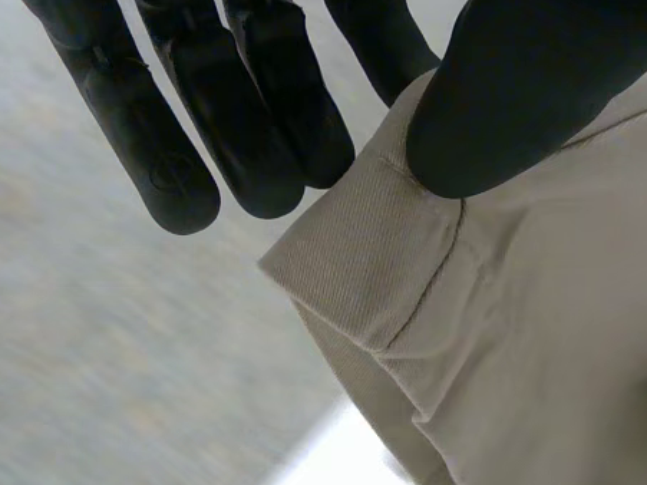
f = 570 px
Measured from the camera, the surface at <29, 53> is 59.4 cm away.
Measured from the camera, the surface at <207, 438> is 61.3 cm away.
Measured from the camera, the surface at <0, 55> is 58.7 cm away.
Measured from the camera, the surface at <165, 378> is 60.7 cm away.
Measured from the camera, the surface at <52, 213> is 59.1 cm away.
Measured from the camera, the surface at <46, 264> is 58.8 cm away.
